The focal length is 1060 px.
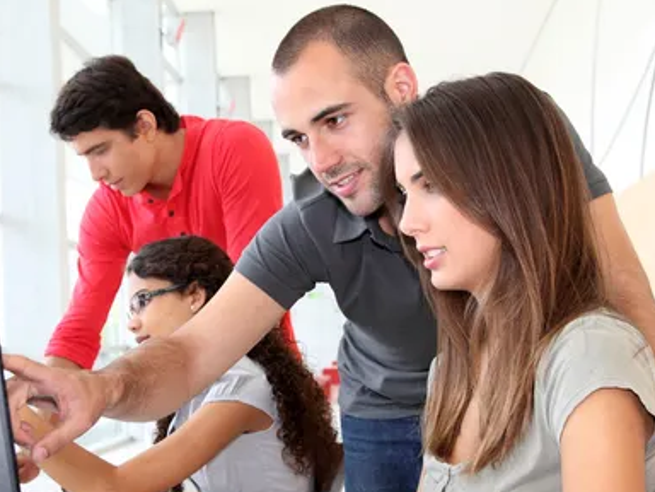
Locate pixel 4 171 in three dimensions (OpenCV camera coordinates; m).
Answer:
(-1.48, -0.34, 4.83)

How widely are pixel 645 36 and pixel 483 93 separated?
553 centimetres

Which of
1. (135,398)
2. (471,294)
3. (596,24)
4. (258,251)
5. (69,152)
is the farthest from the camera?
(596,24)

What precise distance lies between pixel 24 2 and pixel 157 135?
2.61m

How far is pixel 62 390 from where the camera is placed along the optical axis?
1201 millimetres

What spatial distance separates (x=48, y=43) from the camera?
189 inches

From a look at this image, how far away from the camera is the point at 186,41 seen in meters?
9.72

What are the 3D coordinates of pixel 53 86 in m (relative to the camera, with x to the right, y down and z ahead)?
(-1.24, -0.72, 4.80)

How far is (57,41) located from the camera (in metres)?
4.87

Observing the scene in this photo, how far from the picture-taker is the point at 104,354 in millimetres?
6565

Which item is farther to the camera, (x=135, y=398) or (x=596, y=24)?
(x=596, y=24)

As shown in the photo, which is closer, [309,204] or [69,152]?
[309,204]

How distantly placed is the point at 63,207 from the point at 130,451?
2.04m

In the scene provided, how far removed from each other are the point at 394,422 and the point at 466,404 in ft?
2.45

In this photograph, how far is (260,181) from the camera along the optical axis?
8.27 feet

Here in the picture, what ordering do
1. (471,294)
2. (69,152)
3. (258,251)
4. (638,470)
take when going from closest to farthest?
(638,470)
(471,294)
(258,251)
(69,152)

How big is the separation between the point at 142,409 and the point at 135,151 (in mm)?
1124

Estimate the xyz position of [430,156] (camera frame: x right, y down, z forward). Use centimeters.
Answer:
(11, -9, 109)

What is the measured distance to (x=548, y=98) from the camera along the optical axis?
1118mm

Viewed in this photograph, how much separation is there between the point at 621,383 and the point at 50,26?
434cm

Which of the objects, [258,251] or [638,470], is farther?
[258,251]

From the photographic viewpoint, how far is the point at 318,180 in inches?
69.9

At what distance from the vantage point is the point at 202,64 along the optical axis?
963 centimetres
